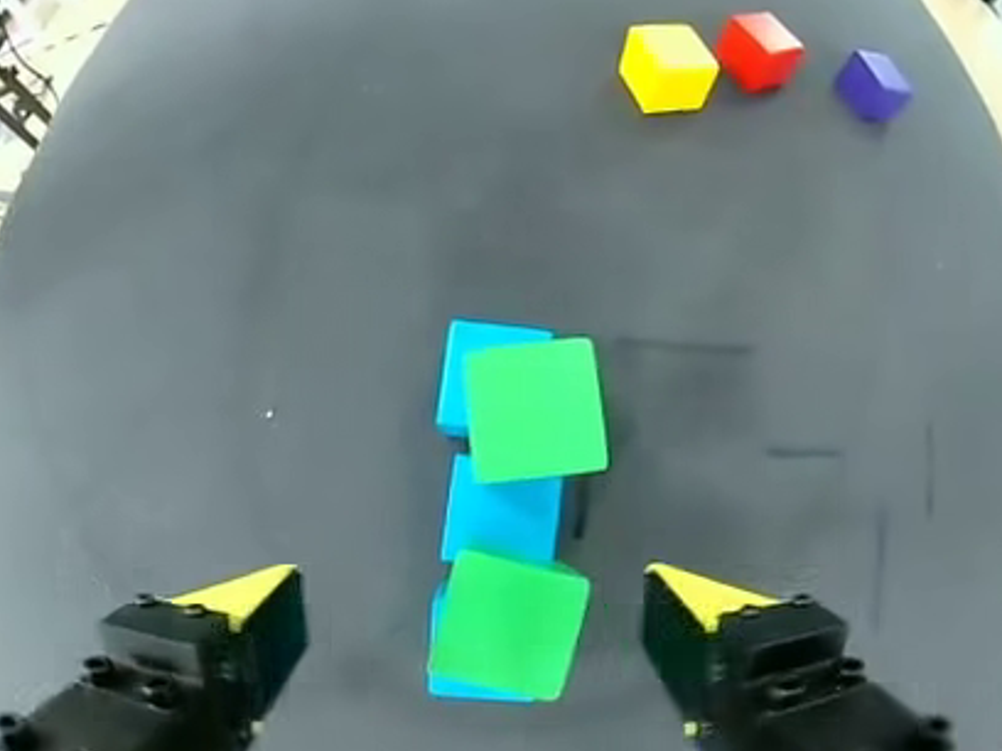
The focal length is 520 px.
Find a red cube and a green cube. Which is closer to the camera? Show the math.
Red cube: at (757, 50), depth ~ 18.1 cm
Green cube: at (534, 393), depth ~ 11.3 cm
Depths: 11.3 < 18.1
Closer to the camera: green cube
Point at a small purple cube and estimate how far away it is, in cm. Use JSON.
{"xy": [873, 87], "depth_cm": 18.3}
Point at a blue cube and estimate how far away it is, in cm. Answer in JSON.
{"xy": [467, 335], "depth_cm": 14.6}
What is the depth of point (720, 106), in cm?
20.0
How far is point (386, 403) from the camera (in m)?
0.17
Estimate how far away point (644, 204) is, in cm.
18.8
